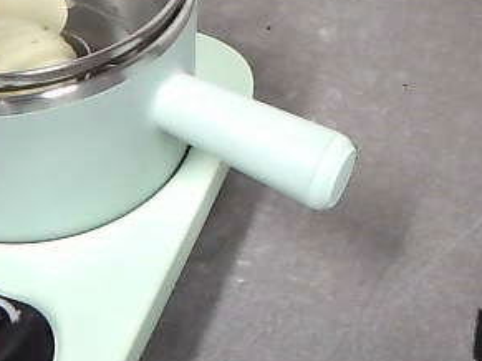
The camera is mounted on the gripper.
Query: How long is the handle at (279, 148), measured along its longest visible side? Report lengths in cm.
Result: It's about 8.4 cm long.
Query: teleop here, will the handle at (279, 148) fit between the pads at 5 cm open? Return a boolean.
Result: true
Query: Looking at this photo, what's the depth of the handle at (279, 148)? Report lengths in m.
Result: The handle at (279, 148) sits about 0.285 m away.
